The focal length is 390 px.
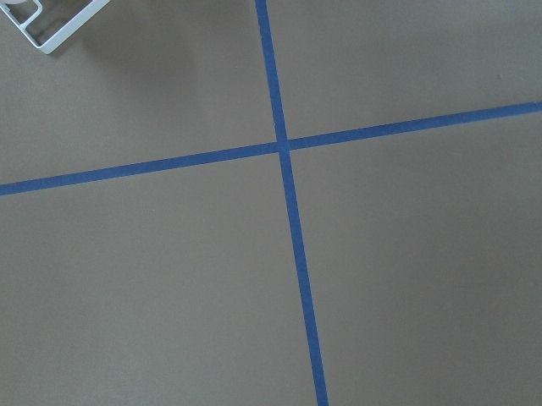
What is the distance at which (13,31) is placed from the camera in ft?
1.184

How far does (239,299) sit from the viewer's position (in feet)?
1.171

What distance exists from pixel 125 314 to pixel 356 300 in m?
0.210

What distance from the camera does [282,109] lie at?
35.6 centimetres

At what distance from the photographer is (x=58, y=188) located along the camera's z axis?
14.18 inches

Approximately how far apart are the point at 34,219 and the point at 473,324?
410mm

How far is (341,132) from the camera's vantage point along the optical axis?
355mm

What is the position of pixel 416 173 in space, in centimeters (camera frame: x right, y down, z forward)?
(13.0, -2.8, 35.4)

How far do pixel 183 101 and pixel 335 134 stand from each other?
142 millimetres

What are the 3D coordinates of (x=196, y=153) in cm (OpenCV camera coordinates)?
(-6.8, -4.7, 35.8)

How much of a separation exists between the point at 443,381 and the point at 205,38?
0.377m

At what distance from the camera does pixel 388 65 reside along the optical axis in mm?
355

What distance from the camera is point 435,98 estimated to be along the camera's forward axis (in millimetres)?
354

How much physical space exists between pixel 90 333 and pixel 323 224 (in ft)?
0.772

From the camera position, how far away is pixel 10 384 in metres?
0.361

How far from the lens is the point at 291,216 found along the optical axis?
1.168 ft

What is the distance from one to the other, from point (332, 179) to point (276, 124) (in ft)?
0.233

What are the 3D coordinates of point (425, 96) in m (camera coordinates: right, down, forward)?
(0.139, -0.098, 0.354)
